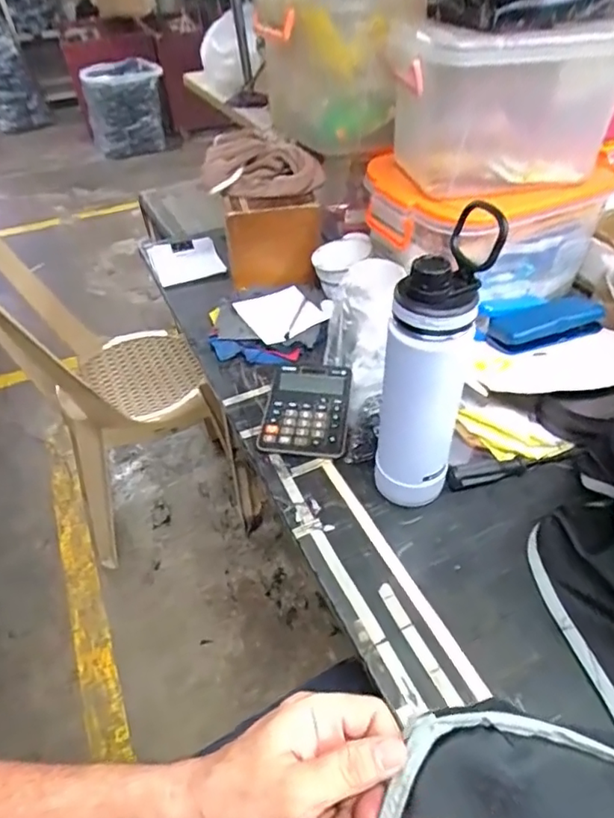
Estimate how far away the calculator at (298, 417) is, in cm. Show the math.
Edge pixels: (264, 414), (347, 414)
True size ≈ 10.4 cm
Size in pixels = 347 - 264 = 83 px
Focal length ≈ 550 px
Depth = focal length × true size / size in pixels = 550 × 10.4 / 83 = 68.9 cm
